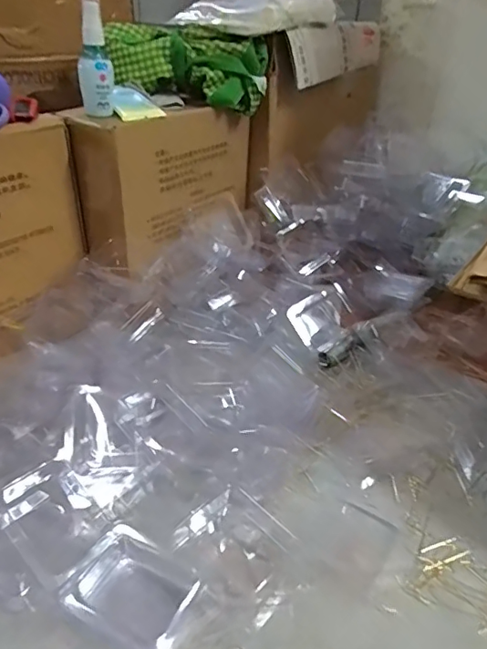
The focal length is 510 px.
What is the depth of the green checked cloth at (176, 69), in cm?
69.1
